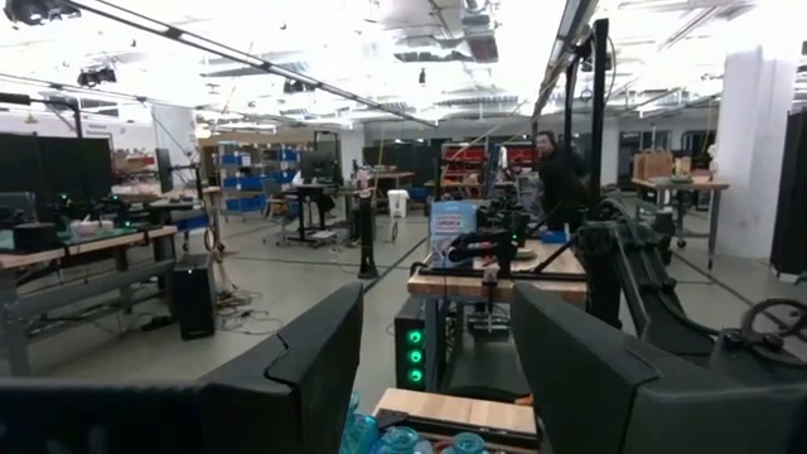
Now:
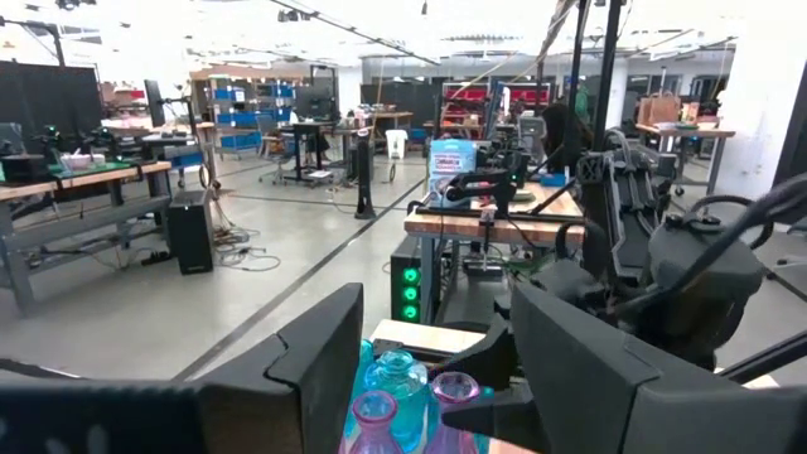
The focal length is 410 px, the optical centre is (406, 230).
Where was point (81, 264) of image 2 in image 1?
[81, 331]
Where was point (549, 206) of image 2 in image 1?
[551, 264]
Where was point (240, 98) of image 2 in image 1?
[246, 163]
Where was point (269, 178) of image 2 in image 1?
[272, 239]
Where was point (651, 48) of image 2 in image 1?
[639, 107]
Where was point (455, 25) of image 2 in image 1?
[452, 91]
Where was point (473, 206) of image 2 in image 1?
[475, 266]
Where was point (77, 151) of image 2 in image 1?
[87, 218]
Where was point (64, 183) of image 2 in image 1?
[72, 250]
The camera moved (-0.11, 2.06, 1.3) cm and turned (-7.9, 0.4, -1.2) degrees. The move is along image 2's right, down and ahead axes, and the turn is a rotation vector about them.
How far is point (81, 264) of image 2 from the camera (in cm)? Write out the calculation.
Same point in image 1: (81, 331)
Lens distortion: small
Without the rotation = (81, 331) rotated by (7.9, -0.4, 1.2) degrees = (82, 266)
Shift in y = 266 - 264 = 2 px, too small to triangulate
Depth by eye ≈ 335.0 cm
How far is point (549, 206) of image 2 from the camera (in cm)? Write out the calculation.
Same point in image 1: (551, 264)
Lens distortion: small
Without the rotation = (551, 264) rotated by (7.9, -0.4, 1.2) degrees = (547, 210)
Shift in y = 210 - 206 = 4 px, too small to triangulate
Depth by eye ≈ 195.5 cm
